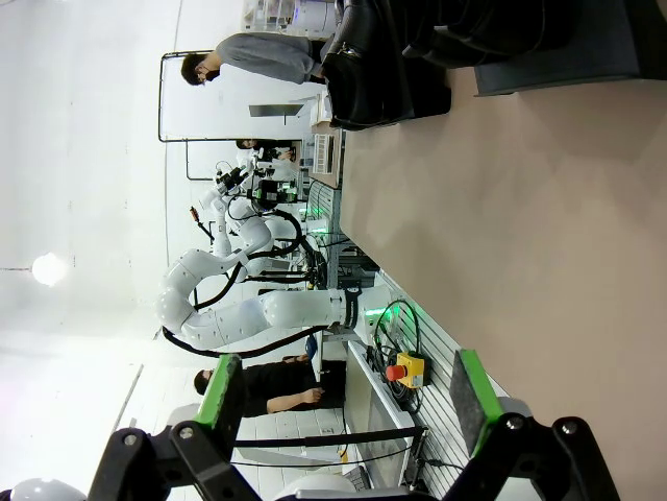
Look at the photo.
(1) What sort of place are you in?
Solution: I'm in an indoor robotics workspace with white walls and several robot arms.
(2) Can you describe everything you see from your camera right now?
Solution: The view is turned on its side and shows a bright workspace with white walls, where white robot arms with black cables are mounted beside a broad tan surface. A few people are in the background, and some black items sit along the edge of the tan surface. The jaws of my gripper, with green and dark grey parts, reach into the view.
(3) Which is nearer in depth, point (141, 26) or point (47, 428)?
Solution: point (47, 428)
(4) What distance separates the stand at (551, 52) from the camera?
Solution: 0.25 m
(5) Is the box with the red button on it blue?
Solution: No, the box with the red button is yellow.
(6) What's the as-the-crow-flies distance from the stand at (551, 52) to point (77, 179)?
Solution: 5.09 m
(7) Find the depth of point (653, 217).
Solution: 0.22 m
